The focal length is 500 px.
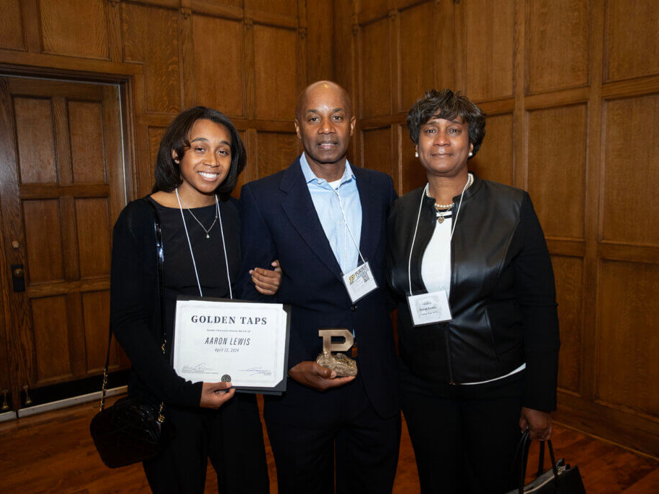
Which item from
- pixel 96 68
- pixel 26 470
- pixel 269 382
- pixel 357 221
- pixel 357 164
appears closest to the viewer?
pixel 269 382

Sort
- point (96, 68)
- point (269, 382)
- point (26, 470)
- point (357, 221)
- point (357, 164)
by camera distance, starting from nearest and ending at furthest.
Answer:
point (269, 382)
point (357, 221)
point (26, 470)
point (96, 68)
point (357, 164)

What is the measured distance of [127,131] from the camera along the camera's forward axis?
395cm

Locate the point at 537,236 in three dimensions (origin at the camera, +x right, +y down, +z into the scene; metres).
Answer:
(0.65, -0.03, 1.57)

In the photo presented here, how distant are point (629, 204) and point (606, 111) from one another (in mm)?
568

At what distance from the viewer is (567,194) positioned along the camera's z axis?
3.18 m

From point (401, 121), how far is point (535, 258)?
2936 mm

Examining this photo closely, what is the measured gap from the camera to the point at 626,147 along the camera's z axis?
2883 mm

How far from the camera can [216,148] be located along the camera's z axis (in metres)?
1.68

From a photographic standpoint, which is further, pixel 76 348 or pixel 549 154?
pixel 76 348

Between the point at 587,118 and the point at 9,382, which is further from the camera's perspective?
the point at 9,382

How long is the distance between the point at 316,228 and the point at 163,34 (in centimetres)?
307

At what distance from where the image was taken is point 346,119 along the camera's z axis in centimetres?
182

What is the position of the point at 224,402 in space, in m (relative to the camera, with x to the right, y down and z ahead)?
(-0.32, 0.48, 1.56)

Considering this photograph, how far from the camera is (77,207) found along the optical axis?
3.90 metres

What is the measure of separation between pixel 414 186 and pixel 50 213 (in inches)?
112

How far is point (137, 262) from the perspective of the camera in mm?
1499

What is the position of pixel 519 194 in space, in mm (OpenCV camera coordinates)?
(608, -167, 1605)

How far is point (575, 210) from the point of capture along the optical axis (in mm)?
3158

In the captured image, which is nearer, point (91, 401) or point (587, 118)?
point (587, 118)

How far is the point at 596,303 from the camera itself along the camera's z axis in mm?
3095

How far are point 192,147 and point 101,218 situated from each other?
270cm

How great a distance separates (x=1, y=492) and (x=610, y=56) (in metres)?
4.23
